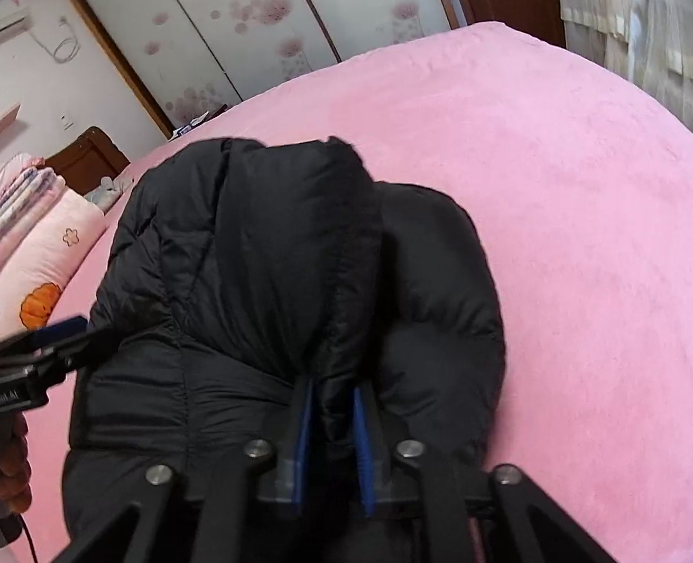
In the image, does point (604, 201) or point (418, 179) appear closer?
point (604, 201)

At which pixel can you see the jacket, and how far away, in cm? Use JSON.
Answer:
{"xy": [279, 254], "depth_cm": 12.2}

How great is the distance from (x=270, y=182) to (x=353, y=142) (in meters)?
0.378

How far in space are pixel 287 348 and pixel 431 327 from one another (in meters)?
0.060

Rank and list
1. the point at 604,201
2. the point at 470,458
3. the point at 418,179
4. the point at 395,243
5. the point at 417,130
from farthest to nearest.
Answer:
1. the point at 417,130
2. the point at 418,179
3. the point at 604,201
4. the point at 395,243
5. the point at 470,458

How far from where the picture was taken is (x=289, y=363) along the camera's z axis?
0.126m

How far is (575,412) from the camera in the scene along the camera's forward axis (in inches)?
5.54

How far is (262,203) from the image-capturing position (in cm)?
12.6

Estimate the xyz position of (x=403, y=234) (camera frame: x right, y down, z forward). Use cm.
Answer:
(2.6, -2.1, 14.6)

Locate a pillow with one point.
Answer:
[47, 233]

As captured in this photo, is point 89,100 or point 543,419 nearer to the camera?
point 543,419

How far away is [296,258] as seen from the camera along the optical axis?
119 millimetres

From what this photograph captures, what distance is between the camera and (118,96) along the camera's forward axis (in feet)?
5.096

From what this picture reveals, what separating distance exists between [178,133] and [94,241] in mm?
1085

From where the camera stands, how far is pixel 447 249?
14.3cm

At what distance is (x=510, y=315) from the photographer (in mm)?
198

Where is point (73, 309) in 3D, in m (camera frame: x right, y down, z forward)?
(-0.672, 0.057, 0.588)

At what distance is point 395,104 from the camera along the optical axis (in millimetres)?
511

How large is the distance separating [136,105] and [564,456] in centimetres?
265.5
